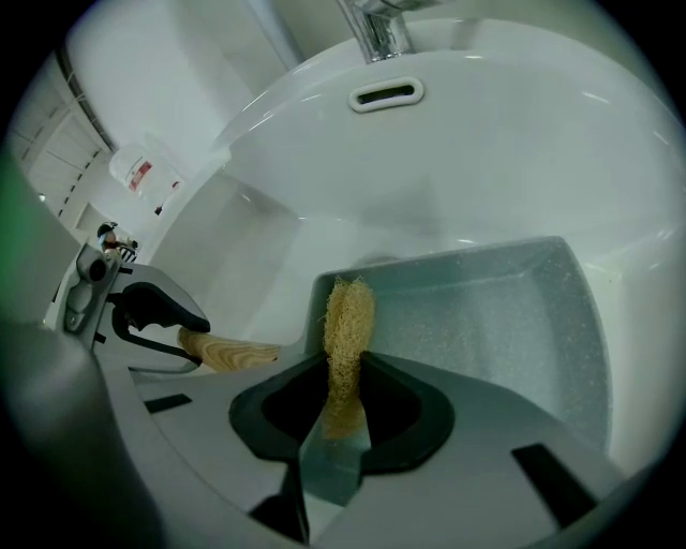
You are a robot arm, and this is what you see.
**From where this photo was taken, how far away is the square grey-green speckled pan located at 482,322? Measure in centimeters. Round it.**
Its depth is about 10 centimeters.

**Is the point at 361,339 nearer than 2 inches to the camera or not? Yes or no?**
no

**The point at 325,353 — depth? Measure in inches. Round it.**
That's 4 inches.

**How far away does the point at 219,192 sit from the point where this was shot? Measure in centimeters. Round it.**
Maybe 22 centimeters.

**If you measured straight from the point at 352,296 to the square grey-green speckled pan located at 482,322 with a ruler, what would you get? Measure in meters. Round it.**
It's about 0.10 meters.

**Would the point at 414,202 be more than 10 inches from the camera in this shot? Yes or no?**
no

